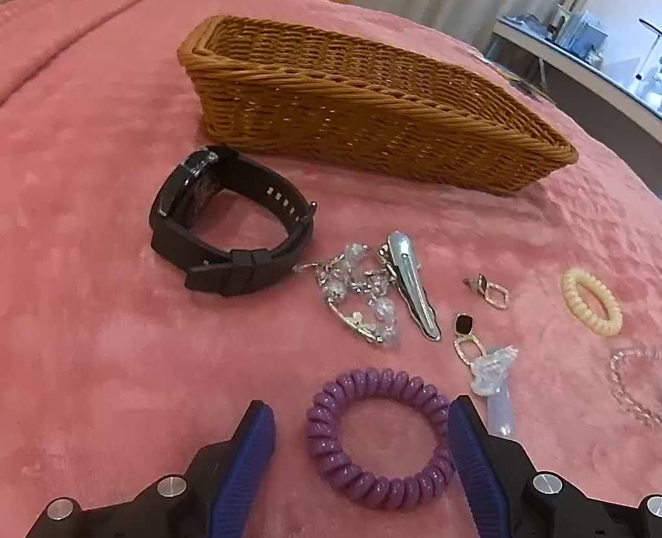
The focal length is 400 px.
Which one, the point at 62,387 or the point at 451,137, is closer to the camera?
the point at 62,387

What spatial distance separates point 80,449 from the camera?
0.303 feet

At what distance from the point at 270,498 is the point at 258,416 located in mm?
25

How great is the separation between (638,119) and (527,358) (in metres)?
1.560

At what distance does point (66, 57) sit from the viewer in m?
0.310

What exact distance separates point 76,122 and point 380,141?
20.5 centimetres

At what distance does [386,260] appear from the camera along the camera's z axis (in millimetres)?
184

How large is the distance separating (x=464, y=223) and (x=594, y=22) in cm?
241.6

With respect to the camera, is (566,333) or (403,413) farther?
(566,333)

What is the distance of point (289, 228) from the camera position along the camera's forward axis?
0.190 m

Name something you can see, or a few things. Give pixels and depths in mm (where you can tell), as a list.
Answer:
- purple coil hair tie (379, 440)
- wicker basket (364, 106): 201 mm

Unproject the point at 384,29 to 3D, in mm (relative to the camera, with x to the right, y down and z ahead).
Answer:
(121, -613, 883)

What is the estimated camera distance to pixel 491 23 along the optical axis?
185.9 centimetres

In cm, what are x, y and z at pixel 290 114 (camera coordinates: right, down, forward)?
(-2.4, -8.6, 21.1)

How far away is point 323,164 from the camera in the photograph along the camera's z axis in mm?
248

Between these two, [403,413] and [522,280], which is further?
[522,280]

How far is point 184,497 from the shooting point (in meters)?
0.067

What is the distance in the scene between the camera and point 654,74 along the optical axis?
135.9 cm
